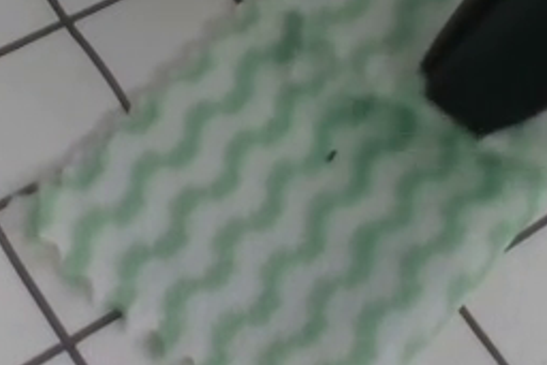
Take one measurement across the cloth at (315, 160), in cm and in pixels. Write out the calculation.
True size ≈ 10.2 cm
Edge pixels: (198, 47), (460, 302)
Apparent size = √((460 - 198)² + (302 - 47)²) = 366 px
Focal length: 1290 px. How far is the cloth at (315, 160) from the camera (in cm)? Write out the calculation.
Depth = focal length · true size / apparent size = 1290 · 10.2 / 366 = 36.0 cm
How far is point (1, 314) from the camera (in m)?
0.321
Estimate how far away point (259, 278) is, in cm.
33.6
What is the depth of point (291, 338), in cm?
33.1
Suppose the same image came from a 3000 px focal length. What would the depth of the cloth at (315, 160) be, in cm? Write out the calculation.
Depth = focal length · true size / apparent size = 3000 · 10.2 / 366 = 83.6 cm
